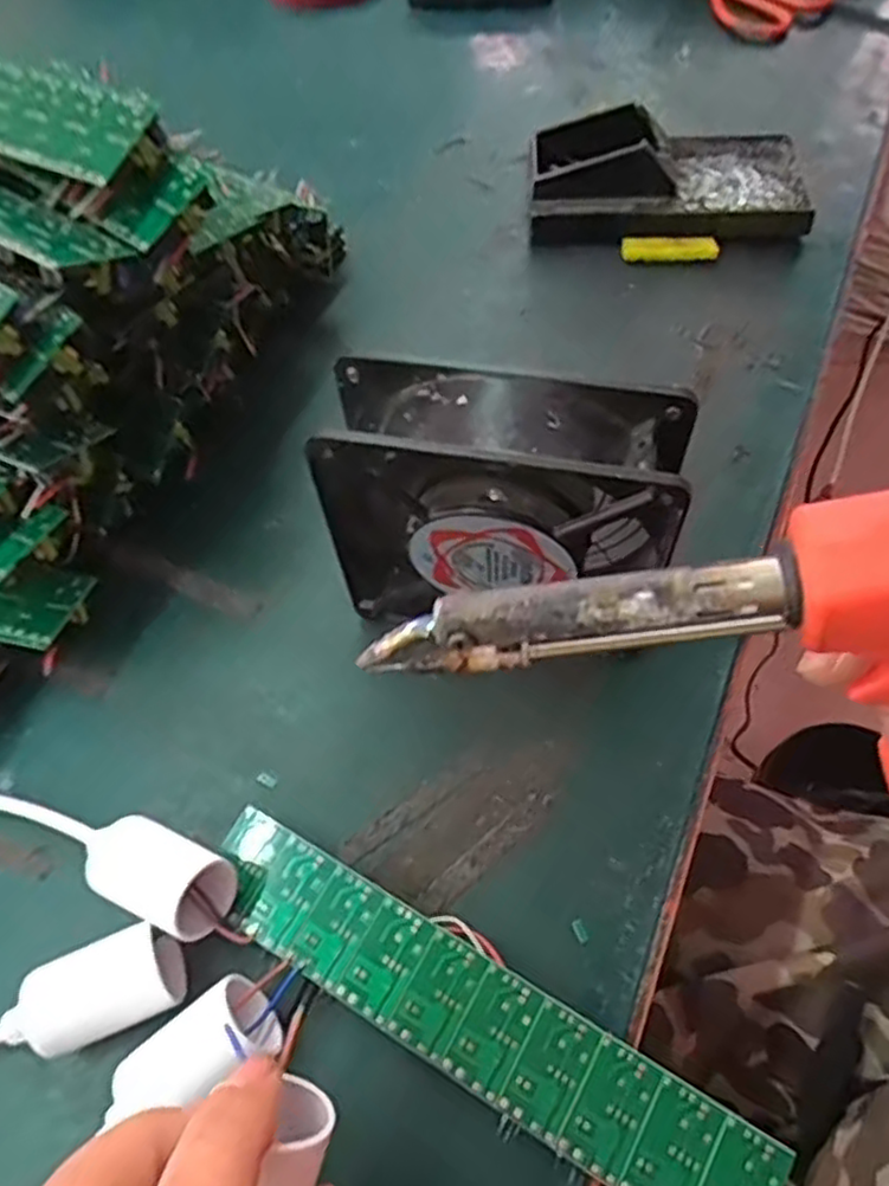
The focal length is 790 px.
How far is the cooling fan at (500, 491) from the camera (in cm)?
29.4
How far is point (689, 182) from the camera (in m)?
0.429
